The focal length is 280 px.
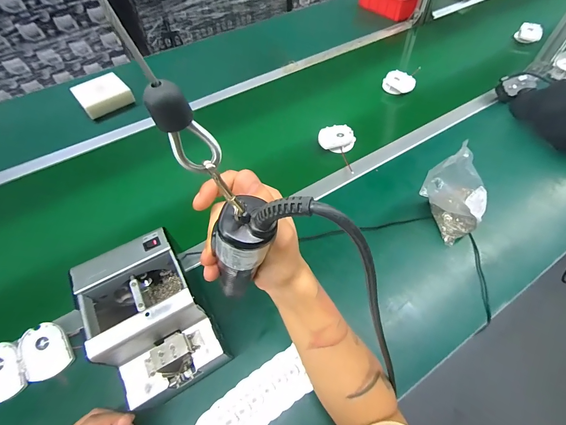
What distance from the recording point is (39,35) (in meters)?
1.588

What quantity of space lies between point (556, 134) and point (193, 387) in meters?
0.966

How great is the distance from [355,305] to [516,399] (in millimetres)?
1024

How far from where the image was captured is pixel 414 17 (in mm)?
1079

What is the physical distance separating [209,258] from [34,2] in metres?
2.122

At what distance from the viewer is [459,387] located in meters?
1.006

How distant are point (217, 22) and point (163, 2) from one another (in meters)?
0.404

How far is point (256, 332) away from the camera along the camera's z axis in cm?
46.2

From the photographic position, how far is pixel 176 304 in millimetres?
338

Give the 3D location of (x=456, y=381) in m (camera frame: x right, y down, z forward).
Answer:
(0.627, 0.614, 1.011)

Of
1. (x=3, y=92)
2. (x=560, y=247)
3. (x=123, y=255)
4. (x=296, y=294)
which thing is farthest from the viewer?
(x=3, y=92)

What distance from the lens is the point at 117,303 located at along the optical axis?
1.348 feet

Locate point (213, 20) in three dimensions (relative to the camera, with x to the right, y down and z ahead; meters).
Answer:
(-0.517, -1.412, 2.124)

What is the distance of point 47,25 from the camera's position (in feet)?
5.256

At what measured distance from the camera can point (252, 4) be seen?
86.95 inches

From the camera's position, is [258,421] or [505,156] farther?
[505,156]

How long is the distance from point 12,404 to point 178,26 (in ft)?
7.471

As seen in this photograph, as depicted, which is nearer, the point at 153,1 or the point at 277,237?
the point at 277,237

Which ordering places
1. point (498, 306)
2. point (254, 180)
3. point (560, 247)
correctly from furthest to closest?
point (560, 247) > point (498, 306) > point (254, 180)

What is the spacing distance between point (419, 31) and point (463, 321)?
1.135 metres

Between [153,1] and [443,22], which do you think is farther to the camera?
[153,1]

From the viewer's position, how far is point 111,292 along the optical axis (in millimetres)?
379

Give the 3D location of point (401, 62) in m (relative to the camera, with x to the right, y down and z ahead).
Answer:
(0.506, -0.635, 1.209)
